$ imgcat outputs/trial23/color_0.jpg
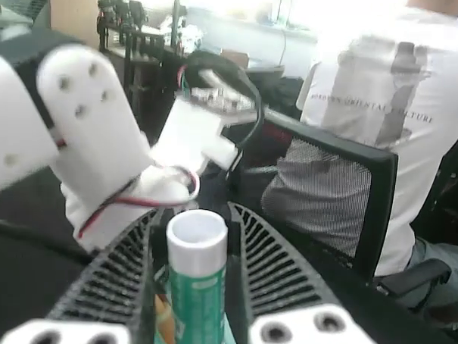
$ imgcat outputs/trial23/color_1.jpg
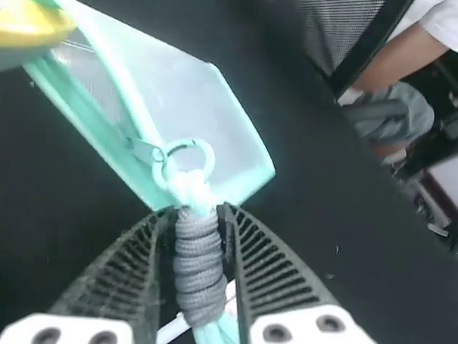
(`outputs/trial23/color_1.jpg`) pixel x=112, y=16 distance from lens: 39.9 centimetres
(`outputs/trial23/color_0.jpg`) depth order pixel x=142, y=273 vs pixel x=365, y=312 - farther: pixel x=365, y=312
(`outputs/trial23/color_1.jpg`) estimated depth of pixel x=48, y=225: 27.6 centimetres
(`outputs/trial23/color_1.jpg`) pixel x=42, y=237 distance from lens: 27.1 centimetres
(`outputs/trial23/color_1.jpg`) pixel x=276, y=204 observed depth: 38.5 centimetres
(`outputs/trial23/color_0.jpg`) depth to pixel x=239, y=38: 244.2 centimetres
